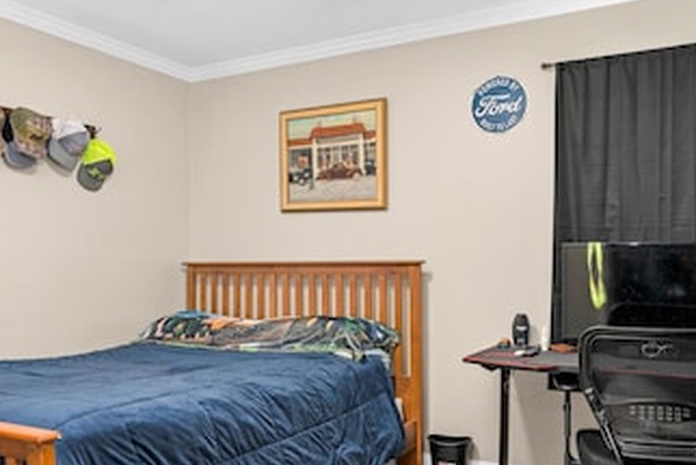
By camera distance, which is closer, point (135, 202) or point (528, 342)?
point (528, 342)

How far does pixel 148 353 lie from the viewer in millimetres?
3608

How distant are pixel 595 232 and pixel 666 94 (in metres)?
0.71

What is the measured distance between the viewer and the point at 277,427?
2.58m

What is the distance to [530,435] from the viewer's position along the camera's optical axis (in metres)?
3.43

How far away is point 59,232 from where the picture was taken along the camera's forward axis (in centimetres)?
383

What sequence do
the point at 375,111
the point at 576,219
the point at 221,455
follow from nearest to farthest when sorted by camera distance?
the point at 221,455 < the point at 576,219 < the point at 375,111

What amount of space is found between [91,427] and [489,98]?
104 inches

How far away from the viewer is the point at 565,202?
3.37m

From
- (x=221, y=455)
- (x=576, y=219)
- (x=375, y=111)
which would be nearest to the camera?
(x=221, y=455)

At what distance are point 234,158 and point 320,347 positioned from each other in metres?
1.65

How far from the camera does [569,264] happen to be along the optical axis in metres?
3.20

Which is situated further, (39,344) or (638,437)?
(39,344)

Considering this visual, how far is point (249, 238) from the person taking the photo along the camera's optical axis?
4.46m

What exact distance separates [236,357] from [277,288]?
910 mm

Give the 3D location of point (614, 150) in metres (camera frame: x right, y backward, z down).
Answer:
(1.29, -3.29, -0.39)

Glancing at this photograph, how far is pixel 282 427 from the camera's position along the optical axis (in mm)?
2598

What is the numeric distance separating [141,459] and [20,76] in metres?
2.51

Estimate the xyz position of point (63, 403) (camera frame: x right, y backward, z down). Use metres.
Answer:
(-0.88, -2.10, 0.53)

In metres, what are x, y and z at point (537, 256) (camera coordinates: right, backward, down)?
(0.97, -3.48, 0.13)

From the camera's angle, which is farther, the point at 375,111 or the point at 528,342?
the point at 375,111

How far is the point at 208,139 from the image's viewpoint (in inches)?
184

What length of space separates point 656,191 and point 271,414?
2.05m
